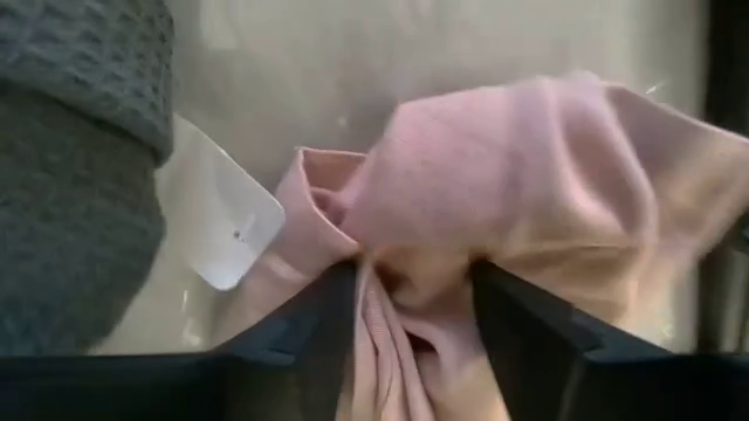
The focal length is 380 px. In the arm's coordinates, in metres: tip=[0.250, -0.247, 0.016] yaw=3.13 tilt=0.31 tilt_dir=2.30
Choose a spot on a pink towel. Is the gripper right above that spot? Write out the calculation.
Pink towel: at (514, 200)
Spot straight below the gripper: (417, 274)
Offset right in the image ≈ 0.018 m
Offset up in the image ≈ 0.029 m
Image right, in the arm's axes = (cos(yaw), sin(yaw)) = (cos(3.13), sin(3.13)) = (-1.000, 0.012)
Image up, in the arm's axes = (-sin(yaw), cos(yaw)) = (-0.012, -1.000)
Move = offset right · image right + offset up · image up = 0.018 · (-1.000, 0.012) + 0.029 · (-0.012, -1.000) = (-0.018, -0.029) m
Target = tip + move = (0.250, -0.247) + (-0.018, -0.029) = (0.232, -0.276) m
Distance to move = √((-0.018)² + (-0.029)²) = 0.034 m
Lined up (within 0.02 m)? 0.034 ≥ 0.02, so no
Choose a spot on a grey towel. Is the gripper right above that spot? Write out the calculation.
Grey towel: at (70, 152)
Spot straight below the gripper: (417, 274)
Offset right in the image ≈ -0.062 m
Offset up in the image ≈ 0.052 m
Image right, in the arm's axes = (cos(yaw), sin(yaw)) = (cos(3.13), sin(3.13)) = (-1.000, 0.012)
Image up, in the arm's axes = (-sin(yaw), cos(yaw)) = (-0.012, -1.000)
Move = offset right · image right + offset up · image up = -0.062 · (-1.000, 0.012) + 0.052 · (-0.012, -1.000) = (0.061, -0.053) m
Target = tip + move = (0.250, -0.247) + (0.061, -0.053) = (0.311, -0.300) m
Distance to move = √(0.061² + (-0.053)²) = 0.081 m
Lined up (within 0.02 m)? 0.081 ≥ 0.02, so no
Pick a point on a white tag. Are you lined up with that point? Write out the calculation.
White tag: at (228, 228)
Spot straight below the gripper: (417, 274)
Offset right in the image ≈ -0.048 m
Offset up in the image ≈ 0.021 m
Image right, in the arm's axes = (cos(yaw), sin(yaw)) = (cos(3.13), sin(3.13)) = (-1.000, 0.012)
Image up, in the arm's axes = (-sin(yaw), cos(yaw)) = (-0.012, -1.000)
Move = offset right · image right + offset up · image up = -0.048 · (-1.000, 0.012) + 0.021 · (-0.012, -1.000) = (0.048, -0.022) m
Target = tip + move = (0.250, -0.247) + (0.048, -0.022) = (0.298, -0.269) m
Distance to move = √(0.048² + (-0.022)²) = 0.053 m
Lined up (within 0.02 m)? 0.053 ≥ 0.02, so no
